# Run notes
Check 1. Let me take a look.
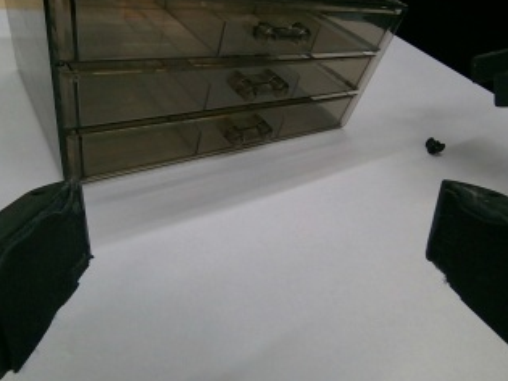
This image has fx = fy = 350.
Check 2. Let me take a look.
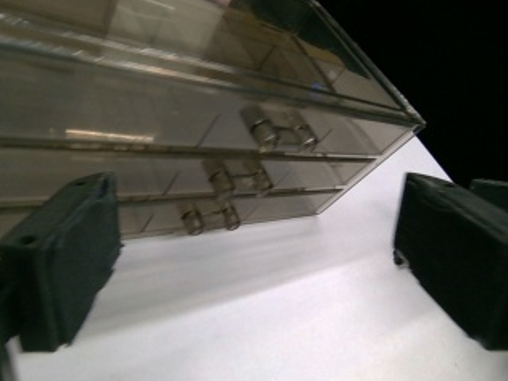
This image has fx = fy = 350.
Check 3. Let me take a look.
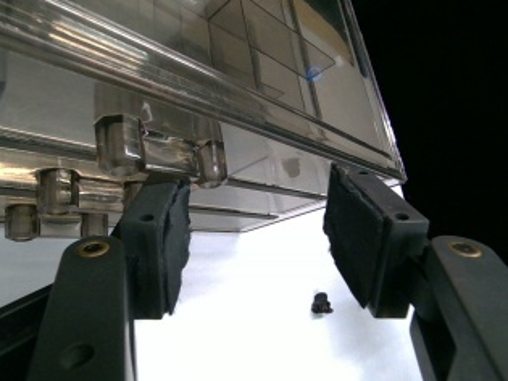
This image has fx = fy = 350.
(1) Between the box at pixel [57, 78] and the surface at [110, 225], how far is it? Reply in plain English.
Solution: I get 0.087 m.
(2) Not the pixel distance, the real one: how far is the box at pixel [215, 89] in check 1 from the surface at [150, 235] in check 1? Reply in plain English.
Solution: It comes to 0.089 m.
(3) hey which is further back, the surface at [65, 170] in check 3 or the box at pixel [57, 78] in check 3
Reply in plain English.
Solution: Probably the surface at [65, 170] in check 3.
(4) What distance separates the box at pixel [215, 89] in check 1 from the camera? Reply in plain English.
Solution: I'd estimate 0.200 m.
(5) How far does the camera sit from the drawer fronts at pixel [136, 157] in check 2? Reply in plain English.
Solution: The depth is 0.128 m.
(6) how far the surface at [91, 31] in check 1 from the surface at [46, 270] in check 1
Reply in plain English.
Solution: Roughly 0.110 m.
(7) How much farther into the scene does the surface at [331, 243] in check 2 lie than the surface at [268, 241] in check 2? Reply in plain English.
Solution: By about 0.039 m.
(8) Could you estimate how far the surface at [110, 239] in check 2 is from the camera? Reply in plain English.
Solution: Close to 0.086 m.
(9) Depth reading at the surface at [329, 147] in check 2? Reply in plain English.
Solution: The depth is 0.193 m.
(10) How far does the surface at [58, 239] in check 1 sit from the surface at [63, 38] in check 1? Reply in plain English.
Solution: roughly 0.098 m
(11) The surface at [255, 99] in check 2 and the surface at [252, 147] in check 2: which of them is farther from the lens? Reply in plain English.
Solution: The surface at [252, 147] in check 2 is more distant.
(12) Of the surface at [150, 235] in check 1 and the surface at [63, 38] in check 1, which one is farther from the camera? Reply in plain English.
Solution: The surface at [150, 235] in check 1 lies farther out.
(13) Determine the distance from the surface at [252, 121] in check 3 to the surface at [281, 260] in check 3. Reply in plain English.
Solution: I'd say 0.174 m.
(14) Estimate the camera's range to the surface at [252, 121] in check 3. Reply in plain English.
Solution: Depth: 0.087 m.
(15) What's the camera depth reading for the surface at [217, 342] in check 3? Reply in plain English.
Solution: I'd say 0.185 m.
